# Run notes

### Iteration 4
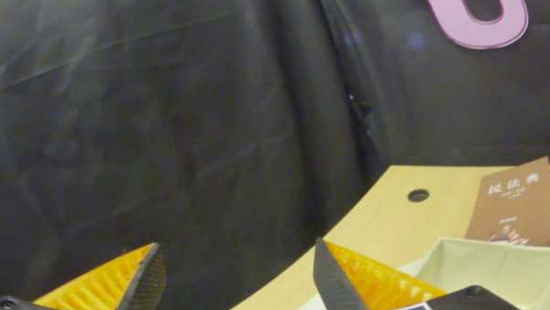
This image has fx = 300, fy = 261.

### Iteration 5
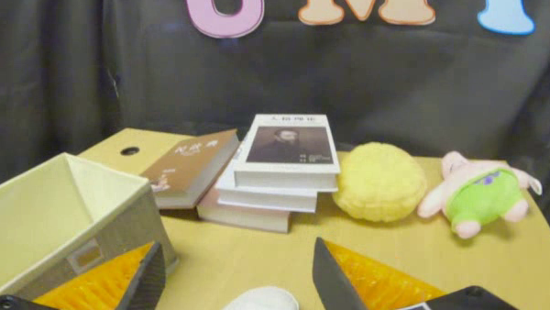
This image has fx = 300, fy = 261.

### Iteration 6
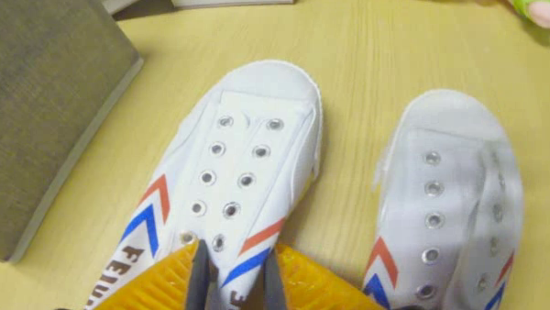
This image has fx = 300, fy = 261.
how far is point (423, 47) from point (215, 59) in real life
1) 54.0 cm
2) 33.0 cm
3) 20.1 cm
3)
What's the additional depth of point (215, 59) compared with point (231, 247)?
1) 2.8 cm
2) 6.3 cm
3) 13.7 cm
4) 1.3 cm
3)
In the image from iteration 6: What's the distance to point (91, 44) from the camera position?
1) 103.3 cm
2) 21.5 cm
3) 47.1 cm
2)
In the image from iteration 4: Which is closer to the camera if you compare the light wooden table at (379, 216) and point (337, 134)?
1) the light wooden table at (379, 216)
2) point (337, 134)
1)
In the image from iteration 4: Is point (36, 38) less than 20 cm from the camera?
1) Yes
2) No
2)
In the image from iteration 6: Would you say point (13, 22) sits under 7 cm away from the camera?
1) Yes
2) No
2)
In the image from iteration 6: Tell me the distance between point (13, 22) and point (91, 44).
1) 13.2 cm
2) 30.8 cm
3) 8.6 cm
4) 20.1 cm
3)
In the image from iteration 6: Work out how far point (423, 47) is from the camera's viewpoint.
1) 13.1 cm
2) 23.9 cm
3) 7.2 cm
2)
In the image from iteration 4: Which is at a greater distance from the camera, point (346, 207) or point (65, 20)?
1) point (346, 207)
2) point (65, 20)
1)
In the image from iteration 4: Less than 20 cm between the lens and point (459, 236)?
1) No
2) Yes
1)
